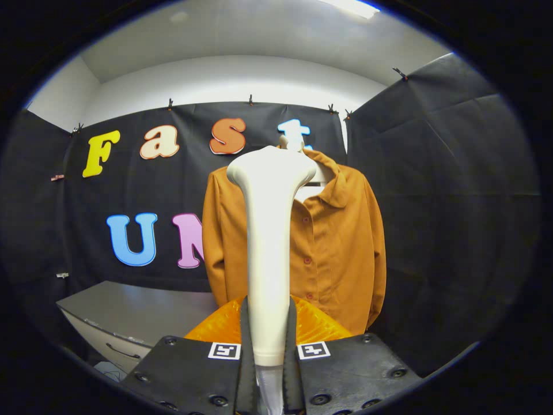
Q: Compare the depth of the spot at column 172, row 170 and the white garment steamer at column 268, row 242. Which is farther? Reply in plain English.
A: The spot at column 172, row 170 is the farther one.
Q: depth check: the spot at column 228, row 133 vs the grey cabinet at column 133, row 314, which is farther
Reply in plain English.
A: the spot at column 228, row 133
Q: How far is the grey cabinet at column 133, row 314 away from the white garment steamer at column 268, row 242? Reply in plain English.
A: It comes to 0.489 m.
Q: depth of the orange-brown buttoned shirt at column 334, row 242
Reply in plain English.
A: About 0.403 m.
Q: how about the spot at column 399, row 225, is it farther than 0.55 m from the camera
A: Yes.
